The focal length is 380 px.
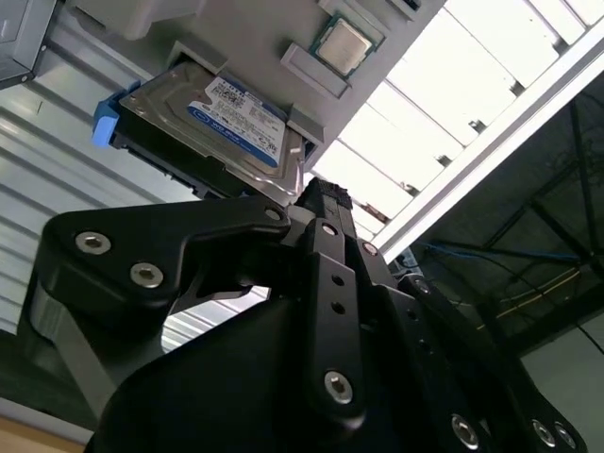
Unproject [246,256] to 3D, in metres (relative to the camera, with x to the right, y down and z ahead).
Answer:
(-0.015, 0.009, 0.108)

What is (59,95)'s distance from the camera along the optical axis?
0.317 m

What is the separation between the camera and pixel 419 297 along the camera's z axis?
10.9 centimetres

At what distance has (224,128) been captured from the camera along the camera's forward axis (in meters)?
0.211

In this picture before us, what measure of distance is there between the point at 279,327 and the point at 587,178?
4.865 feet

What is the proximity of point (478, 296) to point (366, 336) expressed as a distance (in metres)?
1.574

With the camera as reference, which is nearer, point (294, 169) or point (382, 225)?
point (294, 169)

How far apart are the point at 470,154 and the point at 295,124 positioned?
167mm

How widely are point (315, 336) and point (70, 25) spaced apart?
0.333 metres

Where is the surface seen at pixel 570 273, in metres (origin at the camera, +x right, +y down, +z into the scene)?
(1.018, 0.183, 1.395)

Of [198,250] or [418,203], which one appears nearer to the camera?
[198,250]

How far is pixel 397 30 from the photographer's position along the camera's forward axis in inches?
10.85

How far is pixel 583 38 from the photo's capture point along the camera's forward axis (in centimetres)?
28.4

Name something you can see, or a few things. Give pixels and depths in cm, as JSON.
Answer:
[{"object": "square chip", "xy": [342, 44], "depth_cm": 27.5}, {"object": "blue-and-white label", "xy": [236, 115], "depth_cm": 23.7}]

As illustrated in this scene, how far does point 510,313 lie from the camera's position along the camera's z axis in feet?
4.980

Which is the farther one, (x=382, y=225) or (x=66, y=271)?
(x=382, y=225)

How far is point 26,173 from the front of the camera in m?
0.359

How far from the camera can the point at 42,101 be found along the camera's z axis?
0.321 m
